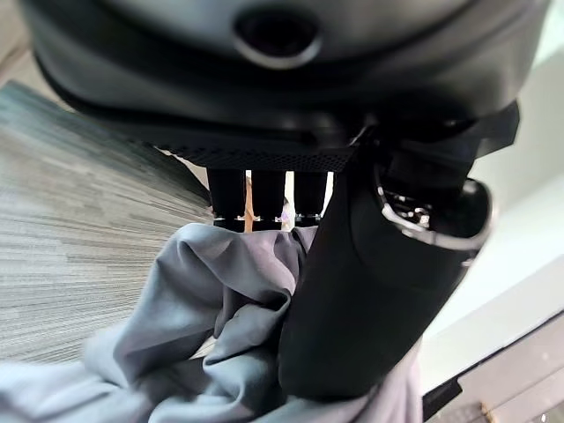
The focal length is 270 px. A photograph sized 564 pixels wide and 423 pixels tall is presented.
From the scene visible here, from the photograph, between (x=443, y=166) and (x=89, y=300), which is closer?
(x=443, y=166)

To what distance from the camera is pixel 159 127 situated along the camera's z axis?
65 mm

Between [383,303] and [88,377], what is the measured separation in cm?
13.5

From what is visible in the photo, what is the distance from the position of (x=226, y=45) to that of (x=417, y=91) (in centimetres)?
3.9

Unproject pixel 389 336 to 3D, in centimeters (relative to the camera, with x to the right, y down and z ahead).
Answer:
(2.9, 3.5, 8.3)

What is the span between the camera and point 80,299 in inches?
26.64

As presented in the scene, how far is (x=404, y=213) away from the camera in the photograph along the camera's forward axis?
0.07m

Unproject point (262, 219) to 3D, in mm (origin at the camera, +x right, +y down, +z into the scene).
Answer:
(-18, -1, 147)

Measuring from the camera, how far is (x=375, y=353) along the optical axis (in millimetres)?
87

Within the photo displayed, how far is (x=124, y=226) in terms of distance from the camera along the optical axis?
91.0 centimetres

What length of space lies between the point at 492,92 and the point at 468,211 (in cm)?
2.8

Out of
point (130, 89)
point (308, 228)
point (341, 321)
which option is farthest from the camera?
point (308, 228)

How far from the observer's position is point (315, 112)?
6.1 cm

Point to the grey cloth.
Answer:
(219, 317)

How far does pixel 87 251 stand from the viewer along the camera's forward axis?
0.78 m

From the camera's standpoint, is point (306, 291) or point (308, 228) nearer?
point (306, 291)

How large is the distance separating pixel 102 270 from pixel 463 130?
0.93m

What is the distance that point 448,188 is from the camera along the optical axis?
0.07m
